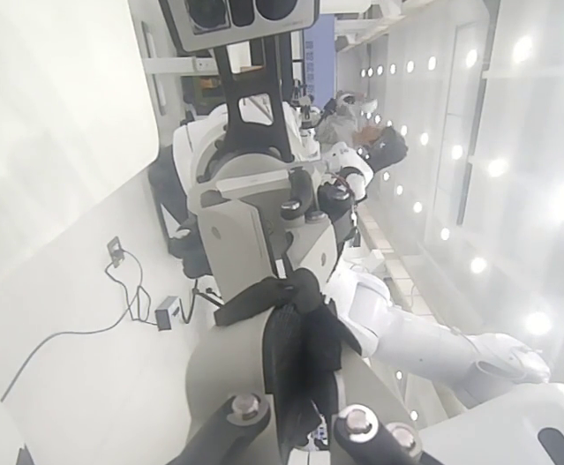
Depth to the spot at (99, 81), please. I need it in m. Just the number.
0.53
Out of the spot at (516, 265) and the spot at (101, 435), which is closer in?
spot at (101, 435)
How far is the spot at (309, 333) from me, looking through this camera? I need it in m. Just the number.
0.12
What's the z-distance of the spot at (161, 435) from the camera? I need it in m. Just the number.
2.07
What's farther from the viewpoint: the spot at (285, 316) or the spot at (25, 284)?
spot at (25, 284)
